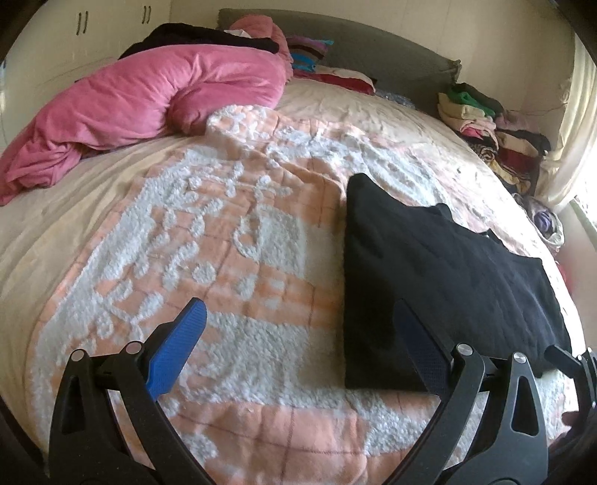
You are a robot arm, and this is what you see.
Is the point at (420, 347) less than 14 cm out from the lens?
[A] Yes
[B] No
[A]
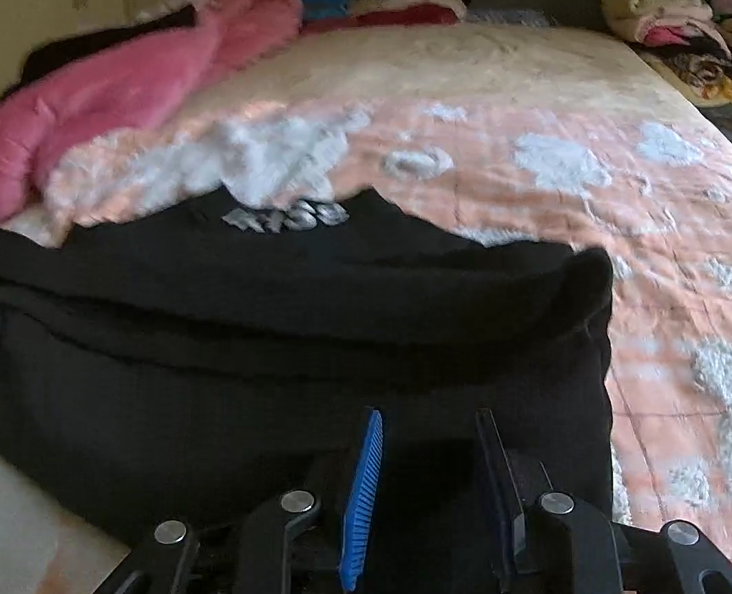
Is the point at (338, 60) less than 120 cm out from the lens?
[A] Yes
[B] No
[A]
